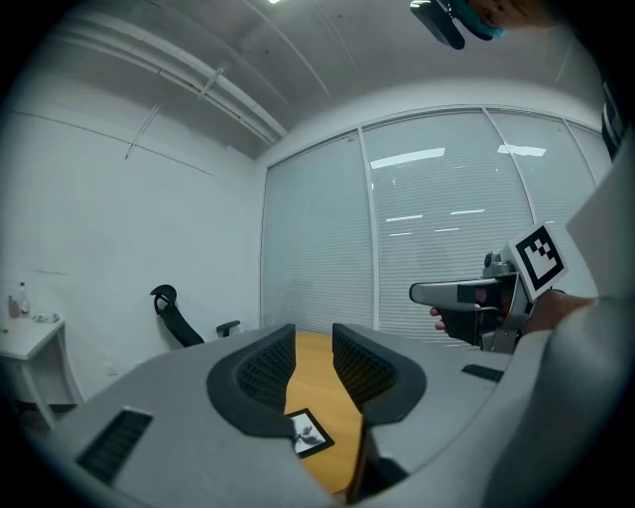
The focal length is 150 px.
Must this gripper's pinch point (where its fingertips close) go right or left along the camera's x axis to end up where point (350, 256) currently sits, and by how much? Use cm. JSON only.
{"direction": "right", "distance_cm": 22.8}

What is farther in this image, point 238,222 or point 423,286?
point 238,222

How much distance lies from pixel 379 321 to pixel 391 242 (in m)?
0.534

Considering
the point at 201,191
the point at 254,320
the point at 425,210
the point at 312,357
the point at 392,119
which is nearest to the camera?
the point at 312,357

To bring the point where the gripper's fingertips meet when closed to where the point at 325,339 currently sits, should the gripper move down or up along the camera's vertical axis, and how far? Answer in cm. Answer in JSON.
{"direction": "down", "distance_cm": 54.1}

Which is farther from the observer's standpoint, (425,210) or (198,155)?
(198,155)

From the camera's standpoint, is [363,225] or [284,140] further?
[284,140]

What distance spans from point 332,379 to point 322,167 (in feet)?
4.980

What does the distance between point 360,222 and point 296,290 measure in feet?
2.545

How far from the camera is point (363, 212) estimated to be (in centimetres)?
104.6

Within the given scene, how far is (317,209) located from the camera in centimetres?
124.7

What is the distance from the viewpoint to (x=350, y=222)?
3.574 ft

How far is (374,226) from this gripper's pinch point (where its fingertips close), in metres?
0.986

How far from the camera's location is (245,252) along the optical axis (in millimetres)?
1658

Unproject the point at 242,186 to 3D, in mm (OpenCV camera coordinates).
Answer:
(-933, -818, 1658)

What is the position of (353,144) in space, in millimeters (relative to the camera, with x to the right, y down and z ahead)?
(313, -946, 1134)

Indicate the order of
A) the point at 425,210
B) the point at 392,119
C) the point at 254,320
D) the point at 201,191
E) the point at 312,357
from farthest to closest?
the point at 254,320, the point at 201,191, the point at 392,119, the point at 425,210, the point at 312,357

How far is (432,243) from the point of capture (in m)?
0.798

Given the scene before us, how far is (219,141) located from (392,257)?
2.180 m

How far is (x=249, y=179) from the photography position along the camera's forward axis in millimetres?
1742

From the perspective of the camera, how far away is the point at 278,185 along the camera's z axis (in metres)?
1.536

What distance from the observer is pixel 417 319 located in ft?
2.591

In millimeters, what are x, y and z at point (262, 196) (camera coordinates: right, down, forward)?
(-643, -638, 1622)

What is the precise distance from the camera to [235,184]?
1.579 m

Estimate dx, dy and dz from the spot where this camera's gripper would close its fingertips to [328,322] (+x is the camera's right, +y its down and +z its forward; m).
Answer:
(0.076, 0.497, 0.984)

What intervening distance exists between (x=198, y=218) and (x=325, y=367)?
1618 mm

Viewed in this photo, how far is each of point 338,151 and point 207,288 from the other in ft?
5.953
